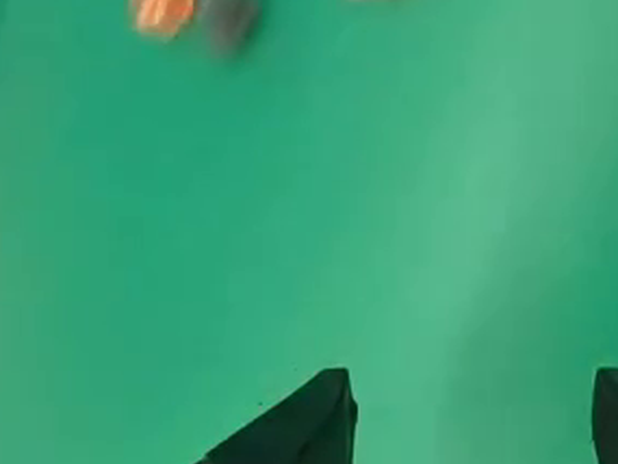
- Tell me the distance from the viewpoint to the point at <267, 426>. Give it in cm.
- 8.5 centimetres
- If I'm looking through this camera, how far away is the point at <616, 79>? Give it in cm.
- 20.4 centimetres
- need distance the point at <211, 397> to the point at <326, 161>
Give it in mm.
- 92 millimetres
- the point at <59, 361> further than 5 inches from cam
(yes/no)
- yes
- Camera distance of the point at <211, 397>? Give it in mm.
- 252 millimetres
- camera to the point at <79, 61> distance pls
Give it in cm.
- 28.4 centimetres
